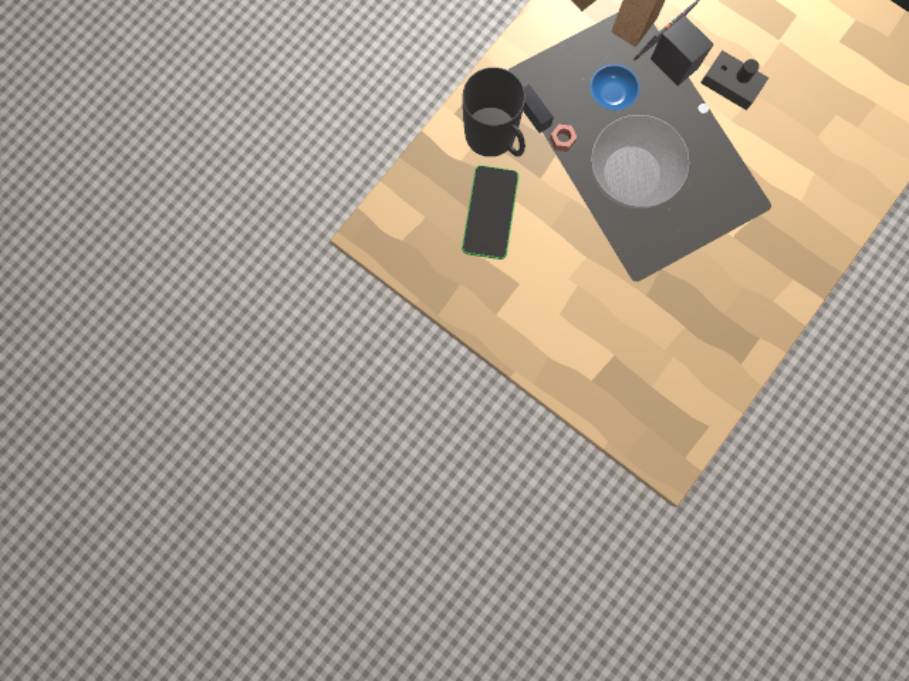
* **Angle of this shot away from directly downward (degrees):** 9°
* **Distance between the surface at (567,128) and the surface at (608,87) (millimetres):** 116 millimetres
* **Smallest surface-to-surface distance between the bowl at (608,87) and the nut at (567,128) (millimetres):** 61 millimetres
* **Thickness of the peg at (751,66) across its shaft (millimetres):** 26 millimetres
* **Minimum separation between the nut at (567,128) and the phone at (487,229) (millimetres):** 78 millimetres
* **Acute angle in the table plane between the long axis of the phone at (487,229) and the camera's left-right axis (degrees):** 81°
